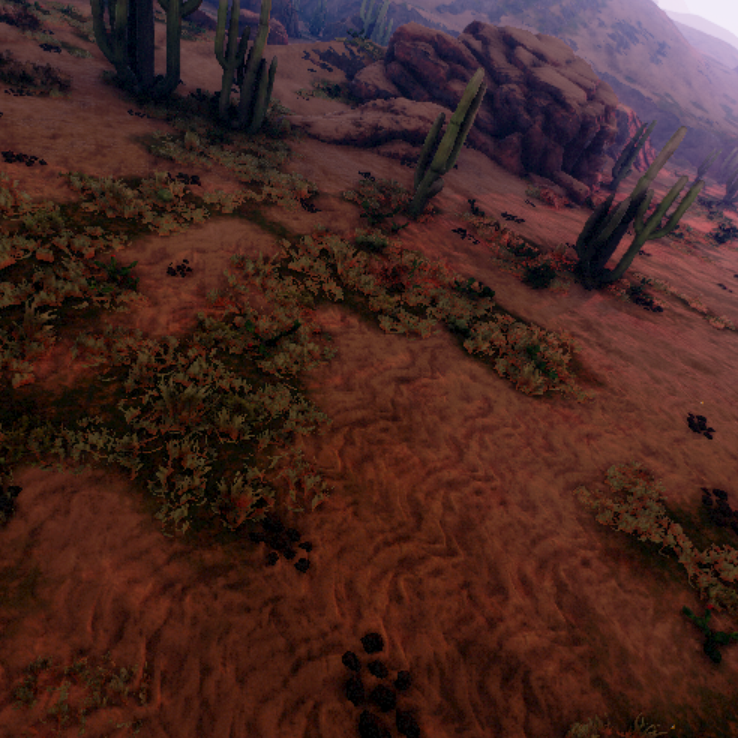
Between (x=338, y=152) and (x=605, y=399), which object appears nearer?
(x=605, y=399)

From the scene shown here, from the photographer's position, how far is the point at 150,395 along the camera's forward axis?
5.40 m

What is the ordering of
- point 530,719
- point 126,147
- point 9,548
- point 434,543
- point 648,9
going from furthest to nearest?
point 648,9 > point 126,147 > point 434,543 > point 530,719 > point 9,548

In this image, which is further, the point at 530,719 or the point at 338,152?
the point at 338,152

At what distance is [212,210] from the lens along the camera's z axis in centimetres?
941

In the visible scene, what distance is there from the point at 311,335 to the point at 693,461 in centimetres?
659

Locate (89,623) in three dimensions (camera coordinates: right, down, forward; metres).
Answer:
(-2.12, 1.93, 3.41)

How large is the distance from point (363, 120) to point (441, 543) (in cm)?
1685

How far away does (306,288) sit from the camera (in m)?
8.52

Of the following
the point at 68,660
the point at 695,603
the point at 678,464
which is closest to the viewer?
the point at 68,660

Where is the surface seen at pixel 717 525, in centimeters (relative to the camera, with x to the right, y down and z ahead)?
(489, 223, 703)

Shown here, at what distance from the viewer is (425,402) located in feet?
23.0

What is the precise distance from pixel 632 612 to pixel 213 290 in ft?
22.0

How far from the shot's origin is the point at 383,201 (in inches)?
528

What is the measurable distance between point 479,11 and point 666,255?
6079 cm

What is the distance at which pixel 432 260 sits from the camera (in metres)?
11.5

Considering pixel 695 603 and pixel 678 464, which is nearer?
pixel 695 603

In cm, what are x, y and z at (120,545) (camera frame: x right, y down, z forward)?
(-216, 153, 395)

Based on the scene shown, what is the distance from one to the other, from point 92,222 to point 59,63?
34.2 feet

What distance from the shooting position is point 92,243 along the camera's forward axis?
7.17m

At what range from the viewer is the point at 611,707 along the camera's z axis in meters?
4.33

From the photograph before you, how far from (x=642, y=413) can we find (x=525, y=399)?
8.35 feet

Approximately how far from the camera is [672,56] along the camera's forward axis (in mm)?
70109
